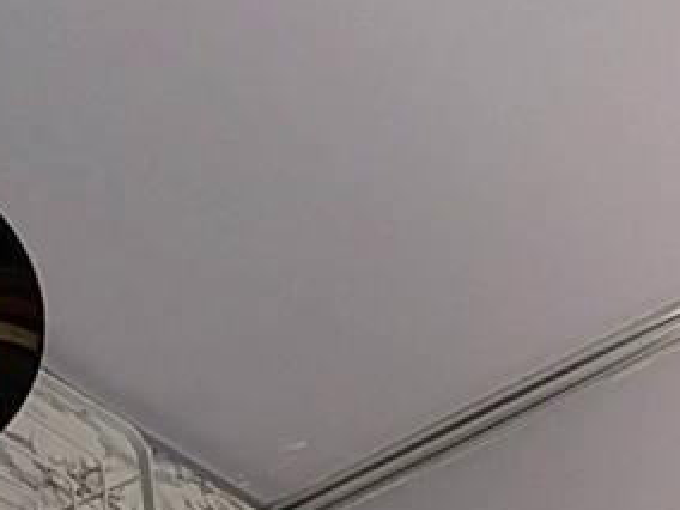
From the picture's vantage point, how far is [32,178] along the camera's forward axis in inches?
23.19

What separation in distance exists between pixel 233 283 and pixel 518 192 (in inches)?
10.51

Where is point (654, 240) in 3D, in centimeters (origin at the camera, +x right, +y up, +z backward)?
(32.9, 2.1, -80.7)

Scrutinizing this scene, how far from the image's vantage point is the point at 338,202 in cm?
68.1

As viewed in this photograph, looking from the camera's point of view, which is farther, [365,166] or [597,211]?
[597,211]

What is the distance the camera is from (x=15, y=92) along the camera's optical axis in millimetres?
539

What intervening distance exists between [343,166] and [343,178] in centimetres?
1.3

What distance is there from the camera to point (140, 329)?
72.3 cm

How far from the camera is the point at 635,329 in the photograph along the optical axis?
2.936 ft

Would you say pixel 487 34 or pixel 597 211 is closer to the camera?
pixel 487 34

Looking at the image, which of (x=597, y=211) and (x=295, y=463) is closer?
(x=597, y=211)

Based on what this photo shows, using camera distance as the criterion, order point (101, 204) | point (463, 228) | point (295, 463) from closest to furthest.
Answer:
point (101, 204)
point (463, 228)
point (295, 463)

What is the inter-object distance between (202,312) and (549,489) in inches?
17.29

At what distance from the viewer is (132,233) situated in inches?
25.55

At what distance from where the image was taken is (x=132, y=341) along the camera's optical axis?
2.403 ft

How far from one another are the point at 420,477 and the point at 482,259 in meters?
0.323

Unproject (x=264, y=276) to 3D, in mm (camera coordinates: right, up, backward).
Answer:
(-67, -19, -718)

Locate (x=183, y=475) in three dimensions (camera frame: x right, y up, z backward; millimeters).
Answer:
(-169, -227, -822)

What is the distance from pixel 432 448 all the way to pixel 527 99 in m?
0.468

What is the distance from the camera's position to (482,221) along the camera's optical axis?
0.734 meters

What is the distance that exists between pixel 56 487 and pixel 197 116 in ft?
1.045

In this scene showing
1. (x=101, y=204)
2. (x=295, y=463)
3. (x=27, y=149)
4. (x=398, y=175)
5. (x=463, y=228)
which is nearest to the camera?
(x=27, y=149)

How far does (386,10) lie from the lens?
56.9 centimetres
